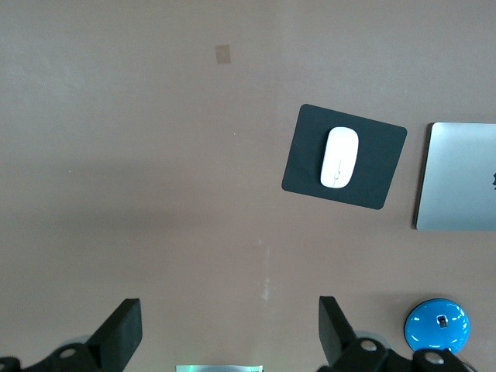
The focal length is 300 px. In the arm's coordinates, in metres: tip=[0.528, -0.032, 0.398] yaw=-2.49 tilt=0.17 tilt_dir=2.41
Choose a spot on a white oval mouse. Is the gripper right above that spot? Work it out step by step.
White oval mouse: at (340, 157)
Spot straight below the gripper: (237, 167)
Offset right in the picture ≈ 0.187 m
Offset up in the picture ≈ 0.017 m
Picture right, in the arm's axes = (cos(yaw), sin(yaw)) = (cos(-2.49), sin(-2.49)) = (-0.795, -0.606)
Picture up, in the arm's axes = (-sin(yaw), cos(yaw)) = (0.606, -0.795)
Move = offset right × picture right + offset up × picture up = 0.187 × (-0.795, -0.606) + 0.017 × (0.606, -0.795) = (-0.138, -0.127) m
Target = tip + move = (0.528, -0.032) + (-0.138, -0.127) = (0.390, -0.159) m
Length of the move = √((-0.138)² + (-0.127)²) = 0.188 m
Lined up (within 0.02 m)? 0.188 ≥ 0.02, so no
